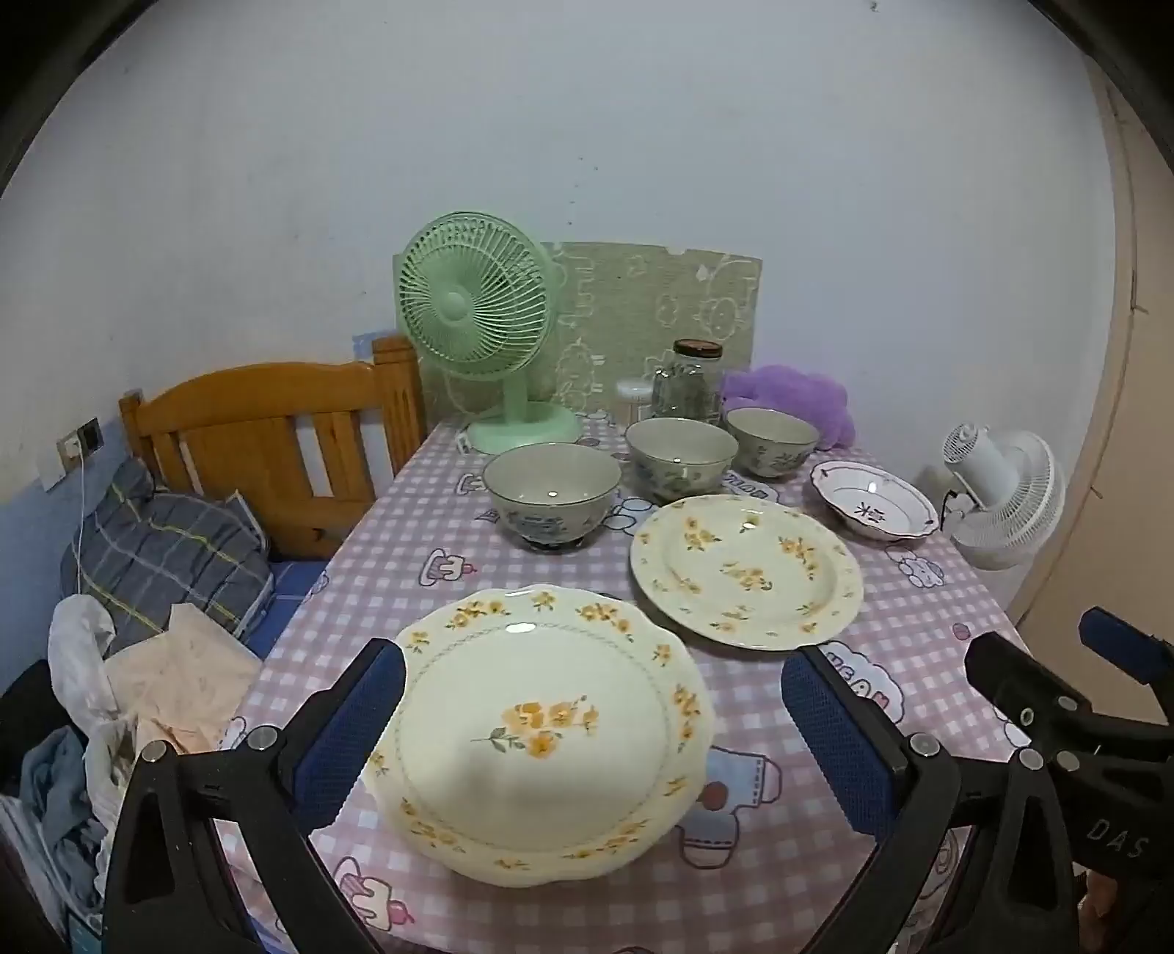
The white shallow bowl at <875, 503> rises 0.032 metres from the work surface.
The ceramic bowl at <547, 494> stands 0.071 metres high.
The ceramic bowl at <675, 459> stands 0.068 metres high.
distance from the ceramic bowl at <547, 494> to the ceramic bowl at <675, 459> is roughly 0.166 metres
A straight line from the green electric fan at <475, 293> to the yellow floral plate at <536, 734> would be 0.433 metres long.
